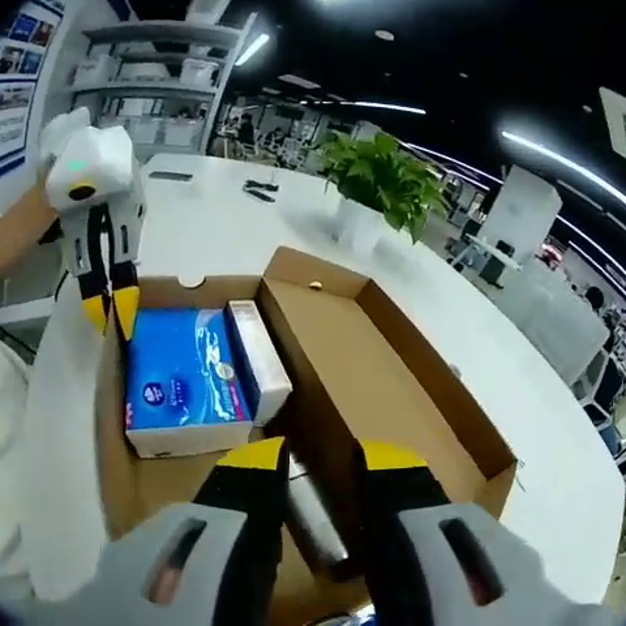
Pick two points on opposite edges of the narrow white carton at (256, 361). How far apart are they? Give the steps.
True size ≈ 3.1 cm
Opposite edges: (244, 364), (278, 356)
Size in pixels = sqrt((278 - 244)^2 + (364 - 356)^2) = 35 px
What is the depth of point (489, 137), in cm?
314.3
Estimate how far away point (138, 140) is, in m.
1.53
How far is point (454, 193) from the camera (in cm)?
456.5
